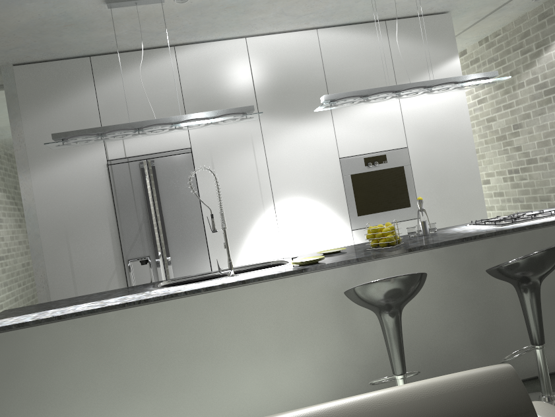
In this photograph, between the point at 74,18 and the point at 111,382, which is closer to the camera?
the point at 111,382

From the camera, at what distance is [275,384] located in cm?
352

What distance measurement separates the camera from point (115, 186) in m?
5.19

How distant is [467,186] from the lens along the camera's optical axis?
19.1 feet

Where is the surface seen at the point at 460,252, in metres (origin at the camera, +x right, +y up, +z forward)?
(1.17, -0.28, 3.75)

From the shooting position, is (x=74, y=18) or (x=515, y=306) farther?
(x=74, y=18)

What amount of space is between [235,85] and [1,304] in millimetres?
3081

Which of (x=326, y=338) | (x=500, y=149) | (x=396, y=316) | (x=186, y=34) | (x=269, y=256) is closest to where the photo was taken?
(x=396, y=316)

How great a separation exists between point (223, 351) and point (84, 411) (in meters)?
0.84

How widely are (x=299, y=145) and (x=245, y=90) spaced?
2.37ft

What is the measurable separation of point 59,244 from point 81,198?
1.45 feet

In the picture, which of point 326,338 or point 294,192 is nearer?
point 326,338

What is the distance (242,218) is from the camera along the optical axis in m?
5.42

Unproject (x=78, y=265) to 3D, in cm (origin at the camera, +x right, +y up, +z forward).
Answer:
(-176, -50, 515)

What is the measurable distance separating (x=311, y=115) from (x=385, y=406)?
3.93 m

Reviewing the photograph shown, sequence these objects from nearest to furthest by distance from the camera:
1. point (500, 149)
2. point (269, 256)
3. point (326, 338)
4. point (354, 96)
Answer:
point (326, 338), point (354, 96), point (269, 256), point (500, 149)

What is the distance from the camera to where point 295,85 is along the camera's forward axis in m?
5.54

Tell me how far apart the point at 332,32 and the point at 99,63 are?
2.21m

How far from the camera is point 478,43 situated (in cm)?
744

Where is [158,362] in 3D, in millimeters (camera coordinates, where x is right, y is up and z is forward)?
(-692, -890, 3406)

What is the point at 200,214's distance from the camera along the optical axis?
209 inches

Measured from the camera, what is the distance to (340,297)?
11.8 feet

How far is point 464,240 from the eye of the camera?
3756mm
